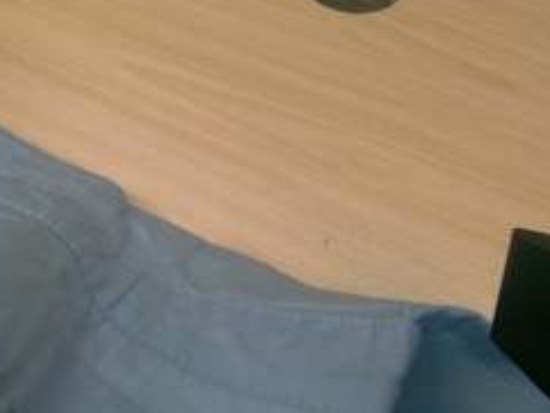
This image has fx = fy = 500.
### Let me know the depth of the spot at pixel (x=453, y=19). A rough figure will do. Tell me briefly.
Estimated at 225 mm.

### Where along the depth axis is the spot at pixel (x=119, y=33), counting from the camera? A rough figure will do. Tell me briefly.
The spot at pixel (x=119, y=33) sits about 201 mm away.

### What's the camera's distance to the spot at pixel (x=23, y=78)? A rough figure will do. Tell me briefly.
Around 185 mm.

### Can you estimate how far the spot at pixel (x=119, y=33) is from the spot at pixel (x=23, y=78)? A rough figure will do. Tell me briefly.
Approximately 44 mm.

### Work out how far the spot at pixel (x=201, y=87) is from the spot at pixel (x=83, y=338). A rough figure will do. Tell me briefly.
They're about 106 mm apart.

